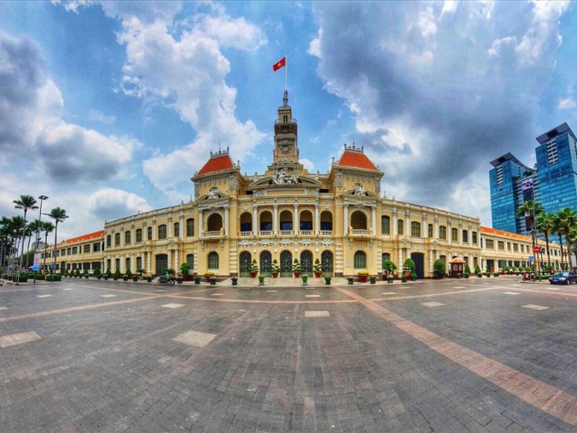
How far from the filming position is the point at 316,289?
22.6 metres

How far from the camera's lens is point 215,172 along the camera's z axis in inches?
1477

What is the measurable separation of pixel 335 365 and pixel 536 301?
52.3ft

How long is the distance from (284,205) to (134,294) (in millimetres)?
20283

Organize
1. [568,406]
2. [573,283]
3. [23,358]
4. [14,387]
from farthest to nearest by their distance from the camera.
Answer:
[573,283], [23,358], [14,387], [568,406]

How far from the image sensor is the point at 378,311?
11892mm

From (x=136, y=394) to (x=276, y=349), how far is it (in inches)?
130

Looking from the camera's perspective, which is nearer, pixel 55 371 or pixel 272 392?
pixel 272 392

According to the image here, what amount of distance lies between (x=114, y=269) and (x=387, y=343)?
183ft

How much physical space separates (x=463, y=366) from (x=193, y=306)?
1268 cm

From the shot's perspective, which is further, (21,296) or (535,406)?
(21,296)

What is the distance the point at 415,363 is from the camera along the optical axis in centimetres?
571

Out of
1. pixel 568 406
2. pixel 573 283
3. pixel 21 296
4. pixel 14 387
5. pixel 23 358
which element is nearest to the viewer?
pixel 568 406

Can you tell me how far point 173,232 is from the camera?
40.5m

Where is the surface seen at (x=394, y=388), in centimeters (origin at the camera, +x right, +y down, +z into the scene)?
(199, 320, 459)

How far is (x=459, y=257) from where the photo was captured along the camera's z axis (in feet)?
138

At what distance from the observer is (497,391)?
4.46m

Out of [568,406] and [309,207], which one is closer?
[568,406]

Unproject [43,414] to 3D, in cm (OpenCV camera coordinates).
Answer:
(-385, 311, 396)

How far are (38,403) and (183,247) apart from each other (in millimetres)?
36808

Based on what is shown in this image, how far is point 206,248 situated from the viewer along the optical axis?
119 ft

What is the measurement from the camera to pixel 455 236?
1701 inches

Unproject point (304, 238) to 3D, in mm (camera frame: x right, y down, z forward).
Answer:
(2155, 2995, 33373)
